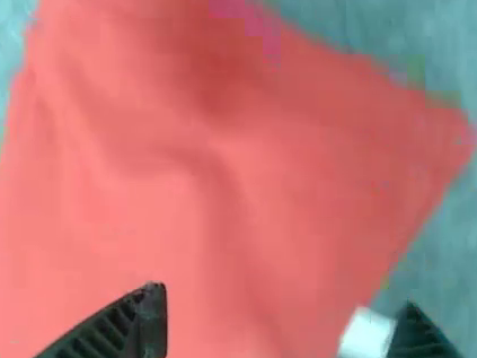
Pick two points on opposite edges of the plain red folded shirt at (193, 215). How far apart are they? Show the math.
Physical size: about 16.3 cm
Opposite edges: (8, 111), (357, 308)
Apparent size = sqrt((357 - 8)^2 + (308 - 111)^2) = 401 px
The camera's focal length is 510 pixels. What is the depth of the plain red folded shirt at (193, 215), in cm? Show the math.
Distance = focal length * physical size / apparent size = 510 * 16.3 / 401 = 20.7 cm
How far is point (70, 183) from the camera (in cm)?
21.0
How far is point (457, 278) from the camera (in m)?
0.20
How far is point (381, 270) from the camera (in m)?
0.21
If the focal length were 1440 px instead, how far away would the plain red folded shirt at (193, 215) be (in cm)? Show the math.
Distance = focal length * physical size / apparent size = 1440 * 16.3 / 401 = 58.5 cm
